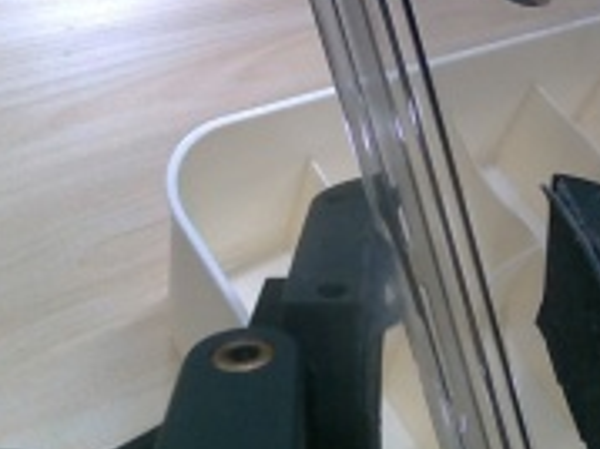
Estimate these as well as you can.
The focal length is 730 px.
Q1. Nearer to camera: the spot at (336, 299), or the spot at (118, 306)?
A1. the spot at (336, 299)

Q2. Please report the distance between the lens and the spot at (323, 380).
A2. around 7.6 centimeters

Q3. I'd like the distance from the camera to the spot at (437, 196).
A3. around 8.8 centimeters

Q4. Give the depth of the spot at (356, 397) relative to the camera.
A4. around 7.6 centimeters

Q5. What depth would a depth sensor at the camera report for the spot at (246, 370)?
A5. around 6.9 centimeters

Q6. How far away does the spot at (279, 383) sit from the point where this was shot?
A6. around 6.7 centimeters

